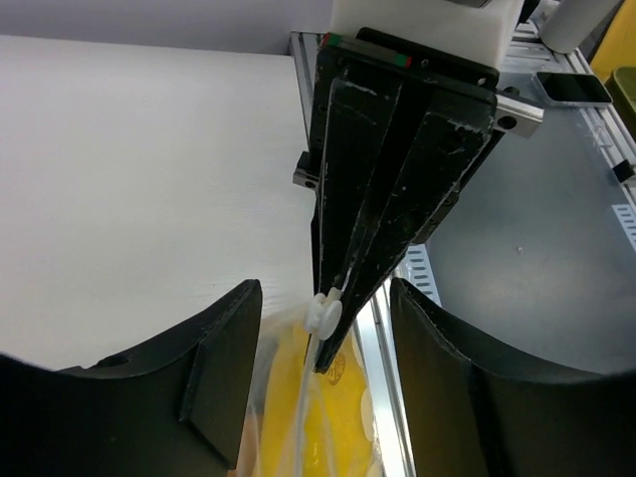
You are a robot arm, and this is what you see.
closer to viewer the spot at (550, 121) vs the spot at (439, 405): spot at (439, 405)
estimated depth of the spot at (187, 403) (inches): 2.9
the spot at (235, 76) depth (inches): 22.3
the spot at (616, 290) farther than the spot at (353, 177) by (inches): 15.6
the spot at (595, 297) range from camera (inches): 20.7
